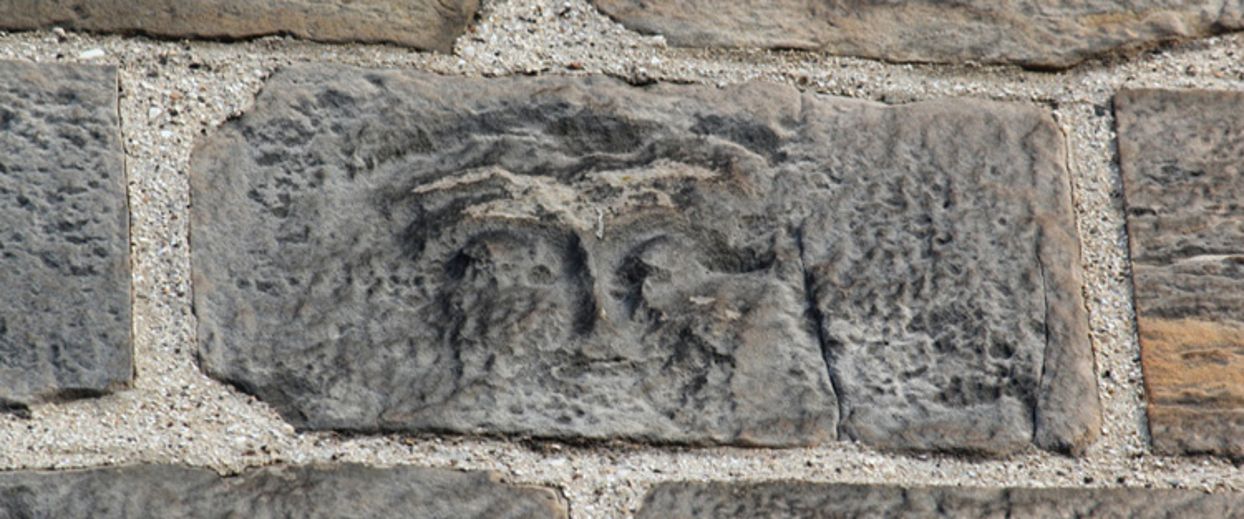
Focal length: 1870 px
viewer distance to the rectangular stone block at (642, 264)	950 millimeters
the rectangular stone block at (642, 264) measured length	450 millimeters
